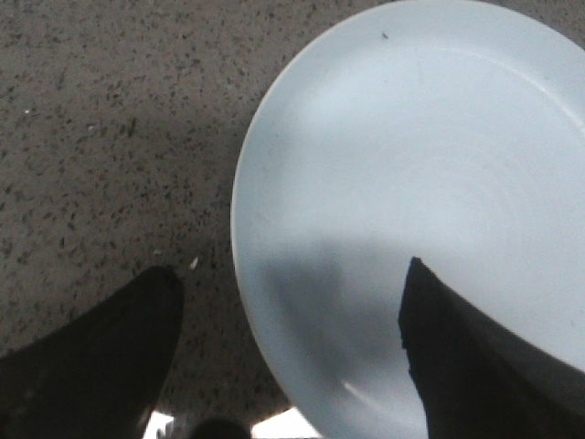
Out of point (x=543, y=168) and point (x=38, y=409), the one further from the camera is point (x=543, y=168).
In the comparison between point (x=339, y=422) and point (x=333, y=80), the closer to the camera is point (x=339, y=422).
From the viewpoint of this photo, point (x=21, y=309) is 158 millimeters away.
